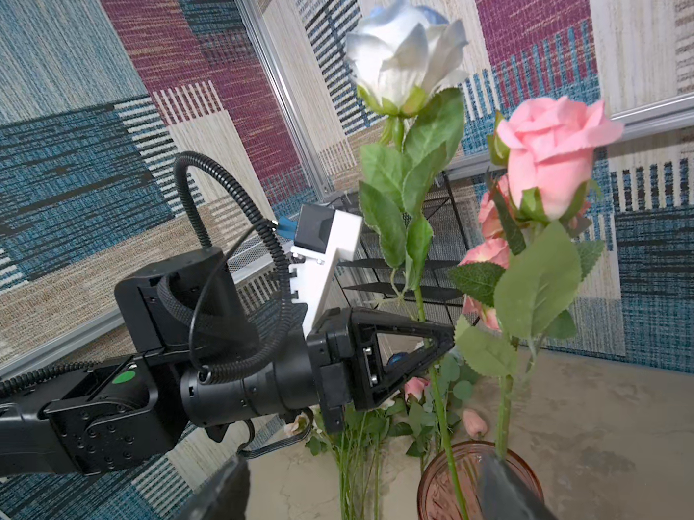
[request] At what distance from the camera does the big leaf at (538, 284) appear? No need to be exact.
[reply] It's about 8 in away.
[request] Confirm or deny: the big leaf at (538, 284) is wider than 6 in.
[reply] No.
